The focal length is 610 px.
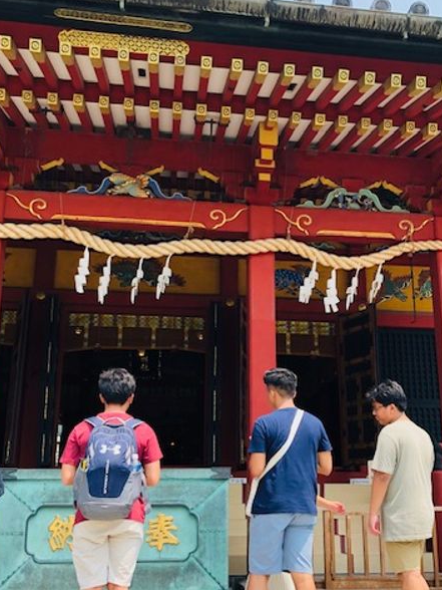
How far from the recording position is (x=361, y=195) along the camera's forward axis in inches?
257

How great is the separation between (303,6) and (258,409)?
3.50 m

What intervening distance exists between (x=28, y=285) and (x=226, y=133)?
3.66 meters

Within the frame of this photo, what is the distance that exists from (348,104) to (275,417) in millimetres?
3486

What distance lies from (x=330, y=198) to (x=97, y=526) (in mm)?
4415

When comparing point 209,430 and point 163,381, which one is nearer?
point 209,430

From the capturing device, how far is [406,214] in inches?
257

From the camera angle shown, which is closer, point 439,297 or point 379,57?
point 379,57

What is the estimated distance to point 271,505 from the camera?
132 inches

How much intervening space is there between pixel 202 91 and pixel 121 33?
2.90 feet

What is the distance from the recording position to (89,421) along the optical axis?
128 inches

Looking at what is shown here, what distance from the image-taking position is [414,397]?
793cm

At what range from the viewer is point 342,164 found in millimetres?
6607

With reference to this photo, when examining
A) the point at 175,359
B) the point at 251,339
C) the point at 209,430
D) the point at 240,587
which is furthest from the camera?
the point at 175,359

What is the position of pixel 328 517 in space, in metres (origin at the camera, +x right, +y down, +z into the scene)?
(0.94, 1.96, 5.21)

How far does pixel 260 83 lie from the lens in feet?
18.1

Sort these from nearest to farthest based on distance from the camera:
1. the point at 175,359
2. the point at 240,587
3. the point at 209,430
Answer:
1. the point at 240,587
2. the point at 209,430
3. the point at 175,359

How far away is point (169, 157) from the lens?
21.1 feet

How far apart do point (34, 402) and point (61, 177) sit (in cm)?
292

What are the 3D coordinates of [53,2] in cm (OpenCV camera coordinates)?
(-130, -226, 493)

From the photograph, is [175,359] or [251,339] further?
[175,359]

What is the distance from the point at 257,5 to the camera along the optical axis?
502 cm

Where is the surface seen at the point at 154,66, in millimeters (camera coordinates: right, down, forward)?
(-552, -1908, 5254)
